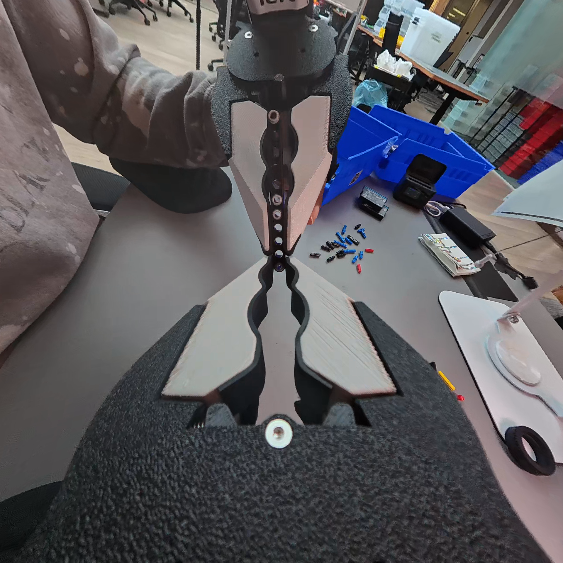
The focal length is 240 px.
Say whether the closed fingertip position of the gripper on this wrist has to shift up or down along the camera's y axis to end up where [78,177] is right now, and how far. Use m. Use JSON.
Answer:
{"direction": "up", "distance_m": 0.155}

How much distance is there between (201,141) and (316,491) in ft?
0.98

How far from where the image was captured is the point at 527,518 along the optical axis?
0.22 metres

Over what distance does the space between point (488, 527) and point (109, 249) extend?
330 millimetres

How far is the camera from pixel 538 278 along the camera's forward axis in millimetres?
2029

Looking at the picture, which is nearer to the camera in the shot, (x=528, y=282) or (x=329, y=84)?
(x=329, y=84)

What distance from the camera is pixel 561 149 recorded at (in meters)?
3.40

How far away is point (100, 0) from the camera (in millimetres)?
3064

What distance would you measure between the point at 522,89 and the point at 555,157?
1.27 m

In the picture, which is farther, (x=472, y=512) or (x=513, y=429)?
(x=513, y=429)

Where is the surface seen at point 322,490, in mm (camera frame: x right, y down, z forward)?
(8, 39, 44)

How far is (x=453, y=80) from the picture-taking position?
108.83 inches

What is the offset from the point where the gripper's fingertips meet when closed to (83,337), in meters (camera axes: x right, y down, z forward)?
(-0.174, 0.063, 0.054)

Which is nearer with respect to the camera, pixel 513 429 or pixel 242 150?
pixel 242 150

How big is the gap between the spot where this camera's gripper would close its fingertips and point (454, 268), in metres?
0.41

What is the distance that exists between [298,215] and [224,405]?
4.24 inches

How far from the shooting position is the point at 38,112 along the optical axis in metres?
0.21

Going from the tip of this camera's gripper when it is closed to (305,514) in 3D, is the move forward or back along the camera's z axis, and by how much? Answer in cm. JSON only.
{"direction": "back", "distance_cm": 11.2}

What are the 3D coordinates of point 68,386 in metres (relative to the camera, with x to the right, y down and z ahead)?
(-0.166, 0.082, 0.184)

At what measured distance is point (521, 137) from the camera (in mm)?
3776

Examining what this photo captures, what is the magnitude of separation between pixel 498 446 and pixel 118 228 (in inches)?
19.60

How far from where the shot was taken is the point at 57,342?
19.9cm

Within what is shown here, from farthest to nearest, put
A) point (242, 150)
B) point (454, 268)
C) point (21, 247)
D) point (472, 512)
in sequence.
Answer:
point (454, 268) → point (21, 247) → point (242, 150) → point (472, 512)

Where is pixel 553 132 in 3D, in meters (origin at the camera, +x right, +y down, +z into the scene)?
(3.977, -2.187, 3.458)

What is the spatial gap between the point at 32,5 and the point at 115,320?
27.4cm

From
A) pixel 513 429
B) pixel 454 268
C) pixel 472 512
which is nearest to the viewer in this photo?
pixel 472 512

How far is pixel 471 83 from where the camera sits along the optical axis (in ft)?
14.98
